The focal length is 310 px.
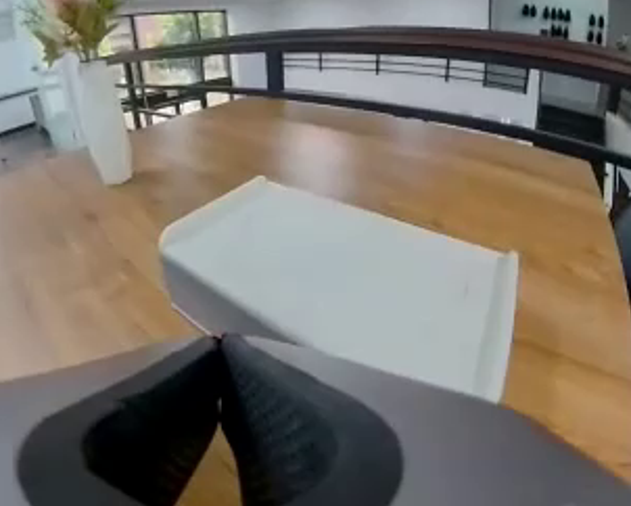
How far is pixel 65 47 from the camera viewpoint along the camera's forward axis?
0.922ft

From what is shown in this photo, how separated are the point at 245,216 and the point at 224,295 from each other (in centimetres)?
9.1

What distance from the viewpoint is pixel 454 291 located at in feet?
0.743

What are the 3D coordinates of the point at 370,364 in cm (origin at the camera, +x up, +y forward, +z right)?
(-6.3, 18.8, 3.3)

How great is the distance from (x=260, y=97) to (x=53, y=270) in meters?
0.945

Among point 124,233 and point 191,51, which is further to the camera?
point 191,51

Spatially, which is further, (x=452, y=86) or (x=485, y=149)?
(x=452, y=86)

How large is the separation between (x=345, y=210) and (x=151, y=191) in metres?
0.343

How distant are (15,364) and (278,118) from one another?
794mm

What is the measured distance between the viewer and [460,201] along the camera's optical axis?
0.485 m

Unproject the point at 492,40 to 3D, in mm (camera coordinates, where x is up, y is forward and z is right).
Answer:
(486, 673, 475)

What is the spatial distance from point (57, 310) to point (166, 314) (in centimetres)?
11.9

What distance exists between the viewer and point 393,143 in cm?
66.8

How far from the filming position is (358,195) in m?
0.488

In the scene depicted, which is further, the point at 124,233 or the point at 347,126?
the point at 347,126

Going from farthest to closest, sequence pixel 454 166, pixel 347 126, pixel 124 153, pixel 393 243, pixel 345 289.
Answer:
pixel 347 126
pixel 454 166
pixel 124 153
pixel 393 243
pixel 345 289

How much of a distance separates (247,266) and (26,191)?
0.540 metres

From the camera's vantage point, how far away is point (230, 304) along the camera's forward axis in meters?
0.221

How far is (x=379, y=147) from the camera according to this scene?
0.645m

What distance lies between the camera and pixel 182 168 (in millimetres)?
539

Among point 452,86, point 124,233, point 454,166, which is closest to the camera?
point 124,233

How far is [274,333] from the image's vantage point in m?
0.205

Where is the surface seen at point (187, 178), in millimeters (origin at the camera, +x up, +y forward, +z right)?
(125, 505, -219)
